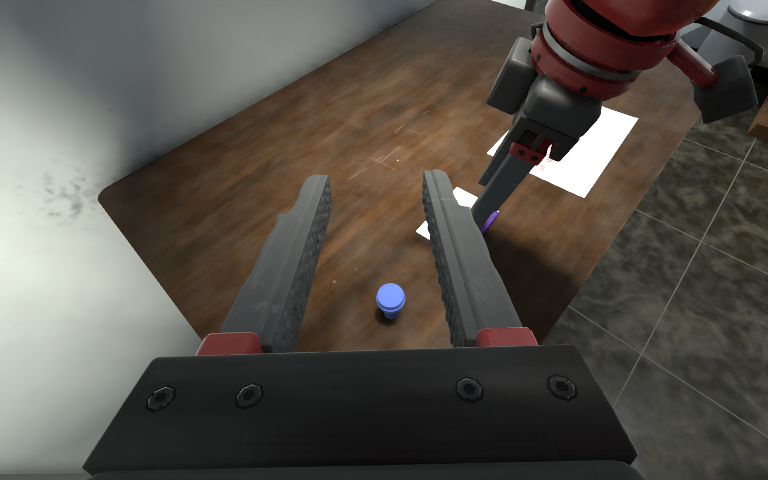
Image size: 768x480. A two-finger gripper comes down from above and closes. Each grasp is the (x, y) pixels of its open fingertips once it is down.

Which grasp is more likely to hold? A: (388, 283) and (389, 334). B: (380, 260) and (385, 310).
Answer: A

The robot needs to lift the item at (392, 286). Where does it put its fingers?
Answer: [[368, 309], [413, 305]]

